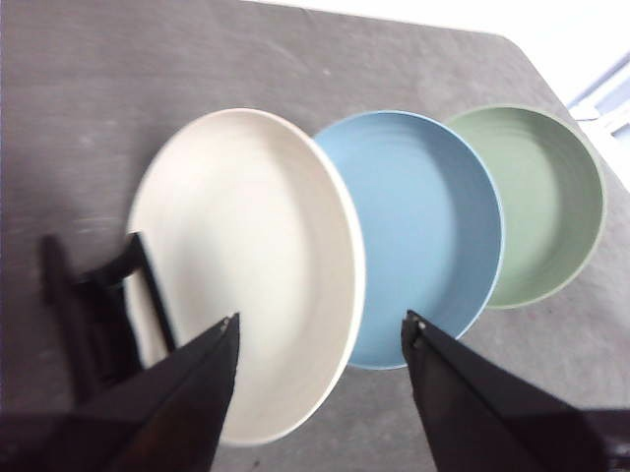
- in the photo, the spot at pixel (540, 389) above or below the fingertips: below
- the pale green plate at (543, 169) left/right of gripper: right
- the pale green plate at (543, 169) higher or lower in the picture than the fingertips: higher
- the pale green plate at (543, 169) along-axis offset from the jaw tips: 314 millimetres
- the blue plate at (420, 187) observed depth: 359 millimetres
